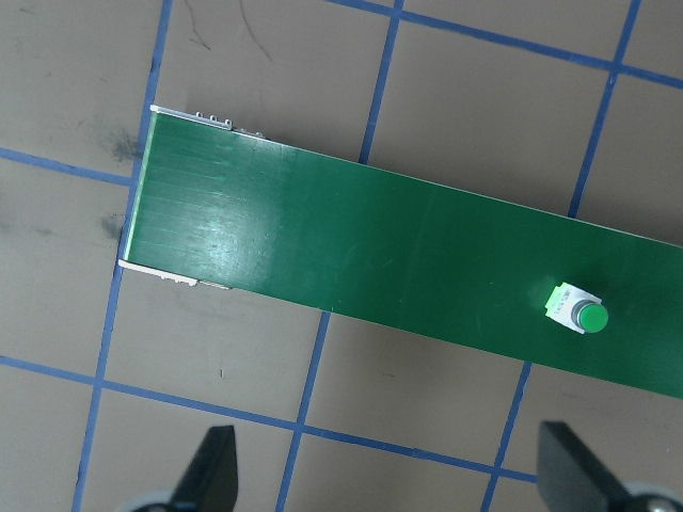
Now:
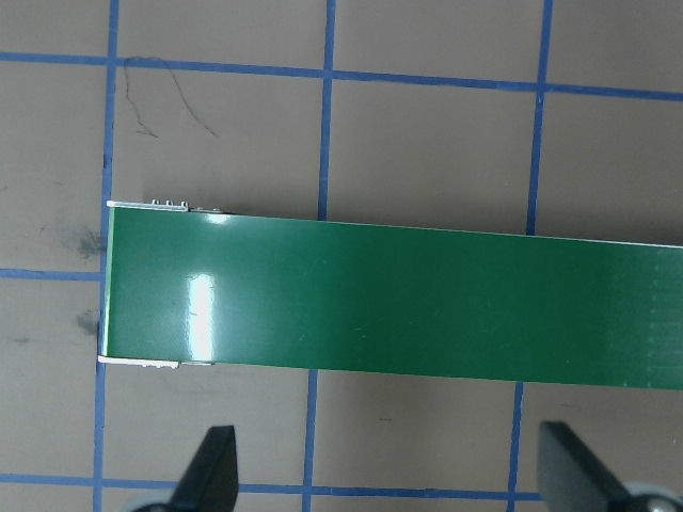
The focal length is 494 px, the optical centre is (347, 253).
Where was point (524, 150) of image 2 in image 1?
[583, 131]
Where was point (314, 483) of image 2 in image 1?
[307, 423]
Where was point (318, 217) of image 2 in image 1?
[359, 160]
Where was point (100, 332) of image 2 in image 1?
[123, 237]
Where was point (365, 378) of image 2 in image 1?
[375, 331]
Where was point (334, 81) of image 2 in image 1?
[401, 22]
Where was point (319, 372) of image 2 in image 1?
[331, 316]
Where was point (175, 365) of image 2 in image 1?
[193, 282]
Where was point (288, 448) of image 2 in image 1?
[288, 384]
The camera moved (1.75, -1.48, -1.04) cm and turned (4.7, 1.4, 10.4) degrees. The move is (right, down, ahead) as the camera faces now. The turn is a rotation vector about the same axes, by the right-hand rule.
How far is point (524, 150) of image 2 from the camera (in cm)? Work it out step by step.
In image 1: (583, 131)
Lens distortion: small
Corrected for the turn = (583, 131) rotated by (-4.7, -1.4, -10.4) degrees = (543, 136)
Parallax in x = 543 - 524 = 19 px
Pixels from centre = 543 - 347 = 196 px
Depth = (focal length * move right - pixels from centre * move ahead) / parallax = (494 * 1.75 - 196 * (-1.04)) / 19 = (864.5 - (-203.84)) / 19 = 1068.34 / 19 = 56.2 cm
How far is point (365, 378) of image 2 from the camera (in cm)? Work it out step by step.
In image 1: (375, 331)
Lens distortion: small
Corrected for the turn = (375, 331) rotated by (-4.7, -1.4, -10.4) degrees = (381, 367)
Parallax in x = 381 - 365 = 16 px
Pixels from centre = 381 - 347 = 34 px
Depth = (focal length * move right - pixels from centre * move ahead) / parallax = (494 * 1.75 - 34 * (-1.04)) / 16 = (864.5 - (-35.36)) / 16 = 899.86 / 16 = 56.2 cm
